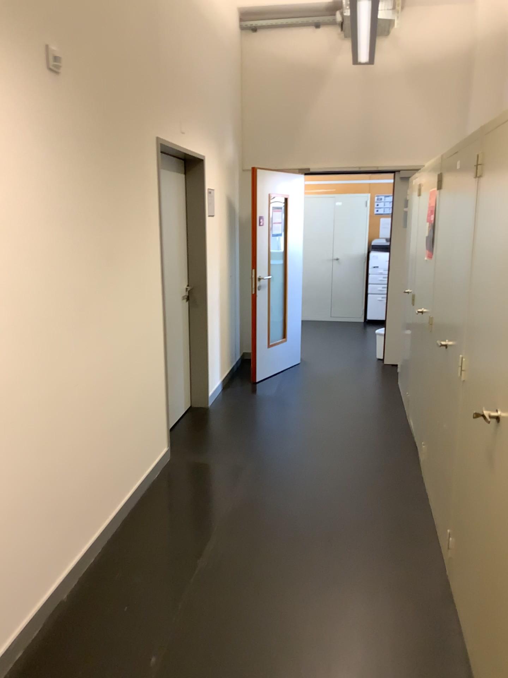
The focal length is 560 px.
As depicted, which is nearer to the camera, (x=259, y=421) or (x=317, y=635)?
(x=317, y=635)

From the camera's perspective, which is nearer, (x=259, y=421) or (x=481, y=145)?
(x=481, y=145)

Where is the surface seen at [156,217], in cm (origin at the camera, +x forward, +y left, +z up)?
(341, 59, 69)

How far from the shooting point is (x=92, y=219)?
2.53m

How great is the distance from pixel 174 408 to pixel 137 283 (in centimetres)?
156

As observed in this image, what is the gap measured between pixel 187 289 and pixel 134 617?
2.73 metres

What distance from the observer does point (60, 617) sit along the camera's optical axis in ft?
7.33

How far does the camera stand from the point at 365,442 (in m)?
3.94

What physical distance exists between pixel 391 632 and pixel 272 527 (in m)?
0.86

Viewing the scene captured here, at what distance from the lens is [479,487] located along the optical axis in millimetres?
1996

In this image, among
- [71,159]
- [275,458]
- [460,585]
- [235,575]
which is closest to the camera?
[460,585]

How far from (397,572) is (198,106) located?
3.39 metres

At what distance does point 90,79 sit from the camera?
2447mm

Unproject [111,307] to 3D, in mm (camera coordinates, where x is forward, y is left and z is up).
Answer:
(2783, 702, 120)

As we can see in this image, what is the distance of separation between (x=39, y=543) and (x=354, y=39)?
3.81 meters

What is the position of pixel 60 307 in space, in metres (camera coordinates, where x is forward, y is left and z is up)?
(2.27, 0.78, 0.10)

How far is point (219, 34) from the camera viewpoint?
489cm

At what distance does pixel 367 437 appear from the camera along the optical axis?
403 centimetres

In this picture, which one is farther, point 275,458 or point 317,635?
point 275,458

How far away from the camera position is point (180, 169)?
14.1 ft

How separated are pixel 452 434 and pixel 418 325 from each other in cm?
153

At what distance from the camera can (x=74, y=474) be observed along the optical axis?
2453mm

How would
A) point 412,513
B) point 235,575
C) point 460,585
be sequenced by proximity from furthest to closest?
point 412,513
point 235,575
point 460,585
